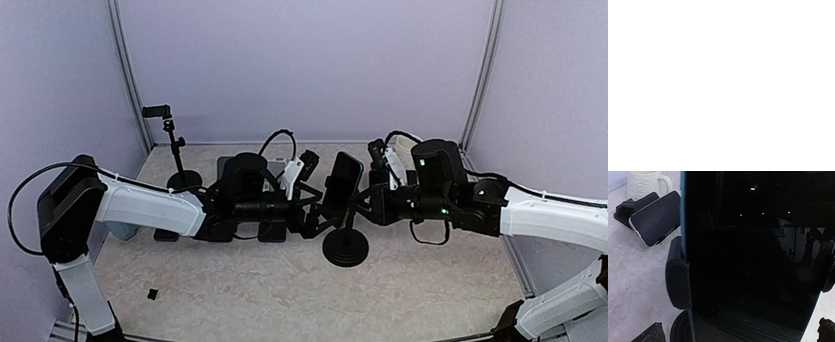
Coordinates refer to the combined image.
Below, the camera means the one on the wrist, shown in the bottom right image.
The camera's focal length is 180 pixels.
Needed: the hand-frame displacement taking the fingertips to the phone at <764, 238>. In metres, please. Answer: right 0.009, up 0.057 and forward 0.004
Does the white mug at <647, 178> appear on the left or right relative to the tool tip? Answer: left
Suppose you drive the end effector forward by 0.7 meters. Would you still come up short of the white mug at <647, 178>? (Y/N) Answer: N.
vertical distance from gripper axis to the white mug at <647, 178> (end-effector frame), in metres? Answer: up 0.060
